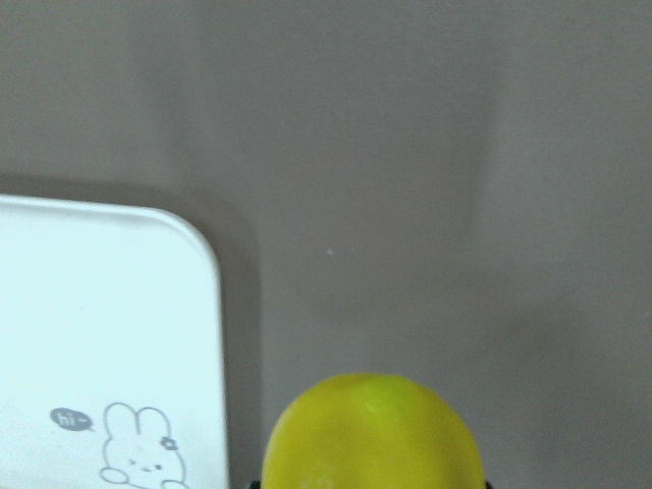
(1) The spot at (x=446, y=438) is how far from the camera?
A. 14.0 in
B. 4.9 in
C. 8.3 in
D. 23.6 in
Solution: B
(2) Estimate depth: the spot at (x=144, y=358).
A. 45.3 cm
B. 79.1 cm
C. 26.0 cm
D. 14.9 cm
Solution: C
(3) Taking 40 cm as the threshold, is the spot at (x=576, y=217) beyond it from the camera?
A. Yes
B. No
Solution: B
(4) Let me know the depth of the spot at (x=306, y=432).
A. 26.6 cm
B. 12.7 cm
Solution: B
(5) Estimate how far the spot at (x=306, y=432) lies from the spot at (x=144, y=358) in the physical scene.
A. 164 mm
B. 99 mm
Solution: A
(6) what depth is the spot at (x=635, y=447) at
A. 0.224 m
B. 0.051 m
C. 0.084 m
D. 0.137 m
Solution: A
